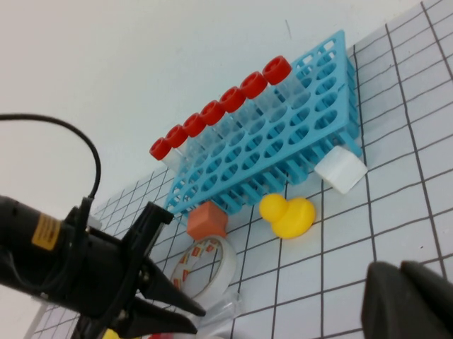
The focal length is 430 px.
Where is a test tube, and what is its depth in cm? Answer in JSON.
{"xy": [277, 72], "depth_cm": 43.6}
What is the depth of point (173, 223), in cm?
58.5
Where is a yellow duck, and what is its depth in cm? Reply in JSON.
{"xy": [291, 217], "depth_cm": 39.3}
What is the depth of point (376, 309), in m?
0.100
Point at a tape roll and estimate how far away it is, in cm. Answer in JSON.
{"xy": [214, 289], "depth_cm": 41.6}
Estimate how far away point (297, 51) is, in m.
0.593
